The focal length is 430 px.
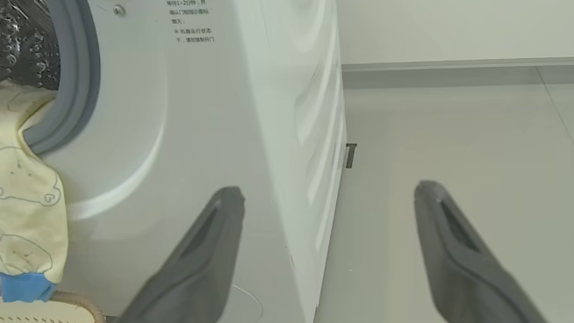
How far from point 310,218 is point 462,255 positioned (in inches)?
17.04

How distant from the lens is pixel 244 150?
36.0 centimetres

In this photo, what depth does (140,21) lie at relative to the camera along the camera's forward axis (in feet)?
1.055

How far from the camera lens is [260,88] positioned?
1.081 feet

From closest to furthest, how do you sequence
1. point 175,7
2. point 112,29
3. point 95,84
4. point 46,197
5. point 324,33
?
point 175,7 < point 112,29 < point 95,84 < point 46,197 < point 324,33

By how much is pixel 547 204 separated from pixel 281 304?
0.456 meters

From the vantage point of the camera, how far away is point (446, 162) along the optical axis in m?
0.775

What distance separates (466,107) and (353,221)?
40.0 cm

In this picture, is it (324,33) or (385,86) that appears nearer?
(324,33)

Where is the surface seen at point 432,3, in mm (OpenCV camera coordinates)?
(295, -321, 848)

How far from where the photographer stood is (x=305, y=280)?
495mm

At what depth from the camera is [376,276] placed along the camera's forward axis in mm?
616

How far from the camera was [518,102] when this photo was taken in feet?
2.910

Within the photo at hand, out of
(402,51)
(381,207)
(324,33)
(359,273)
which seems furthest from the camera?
(402,51)

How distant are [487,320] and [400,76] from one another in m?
1.024

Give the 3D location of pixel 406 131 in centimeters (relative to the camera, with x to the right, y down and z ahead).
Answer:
(24.5, -6.1, 86.8)

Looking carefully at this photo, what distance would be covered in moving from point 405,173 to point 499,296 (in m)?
0.722

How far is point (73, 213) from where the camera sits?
1.567ft

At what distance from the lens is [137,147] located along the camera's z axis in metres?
0.405

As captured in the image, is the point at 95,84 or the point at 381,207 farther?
the point at 381,207

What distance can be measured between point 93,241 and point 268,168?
24.4 cm

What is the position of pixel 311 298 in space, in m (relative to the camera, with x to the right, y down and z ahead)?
(0.030, 0.162, 0.524)

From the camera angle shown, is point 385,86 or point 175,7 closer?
point 175,7
